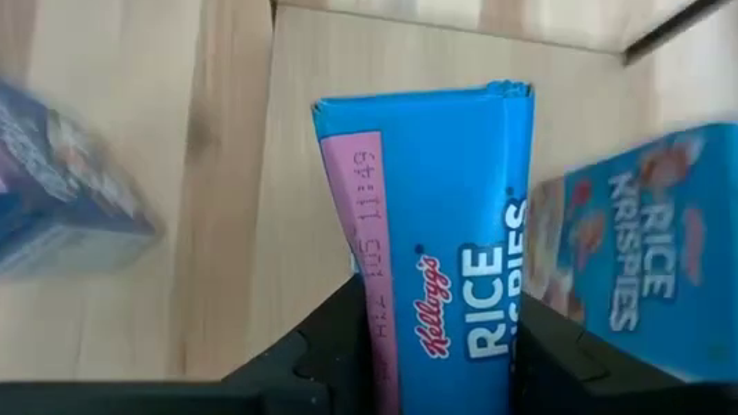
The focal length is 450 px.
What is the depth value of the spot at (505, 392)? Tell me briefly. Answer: 83 mm.
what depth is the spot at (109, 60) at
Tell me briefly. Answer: Depth: 256 mm.
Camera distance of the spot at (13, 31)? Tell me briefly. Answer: Depth: 250 mm.
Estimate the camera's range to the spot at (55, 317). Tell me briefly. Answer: It's 241 mm away.
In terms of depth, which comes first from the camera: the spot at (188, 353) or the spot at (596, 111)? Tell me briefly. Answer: The spot at (188, 353) is nearer.
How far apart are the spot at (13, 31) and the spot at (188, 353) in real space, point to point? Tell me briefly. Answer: Around 202 mm, point to point.
